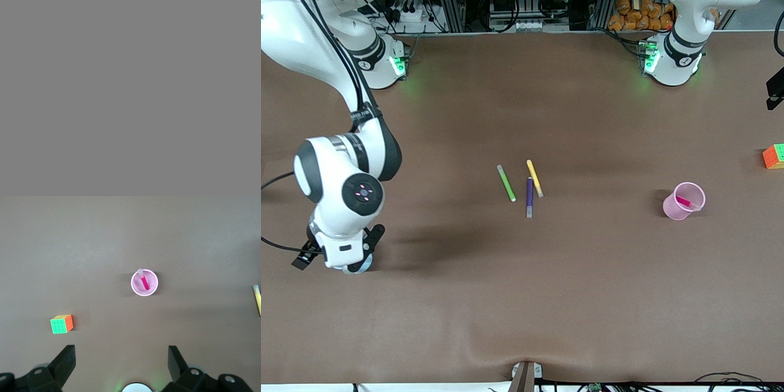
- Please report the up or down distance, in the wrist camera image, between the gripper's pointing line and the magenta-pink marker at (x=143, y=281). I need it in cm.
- 7.9 cm up
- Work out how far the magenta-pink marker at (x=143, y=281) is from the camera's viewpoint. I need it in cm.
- roughly 55.9 cm
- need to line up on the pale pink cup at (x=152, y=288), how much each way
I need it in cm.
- 8.5 cm right, 5.2 cm up
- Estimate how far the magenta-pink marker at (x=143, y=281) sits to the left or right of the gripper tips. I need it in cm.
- 5.2 cm right
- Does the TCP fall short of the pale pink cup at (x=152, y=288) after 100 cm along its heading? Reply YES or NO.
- NO
